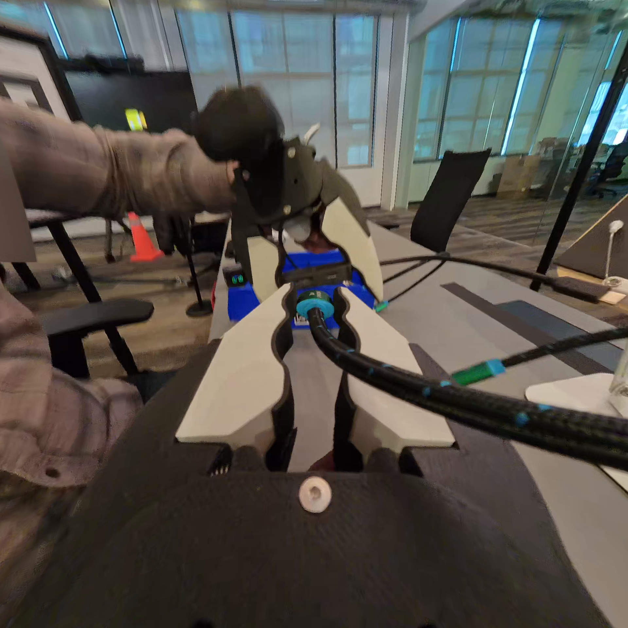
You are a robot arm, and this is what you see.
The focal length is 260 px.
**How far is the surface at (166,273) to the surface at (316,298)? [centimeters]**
~315.8 centimeters

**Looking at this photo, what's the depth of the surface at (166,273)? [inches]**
~111.3 inches

